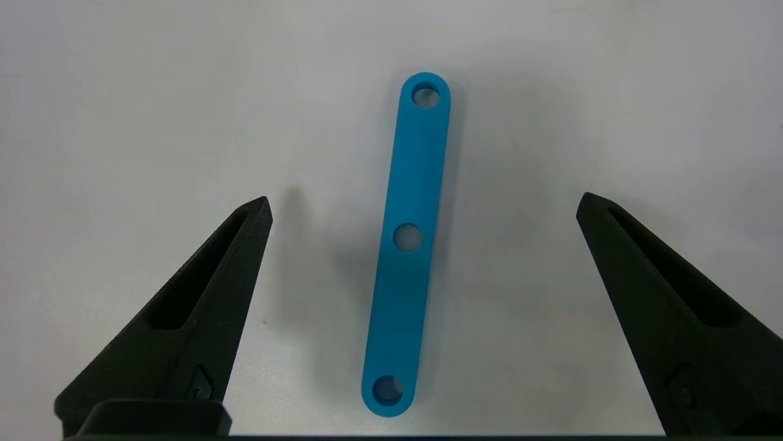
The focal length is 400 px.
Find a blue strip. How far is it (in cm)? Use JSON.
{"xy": [395, 331], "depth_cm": 13.1}
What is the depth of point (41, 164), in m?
0.154
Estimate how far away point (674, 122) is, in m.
0.143
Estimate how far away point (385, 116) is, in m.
0.149
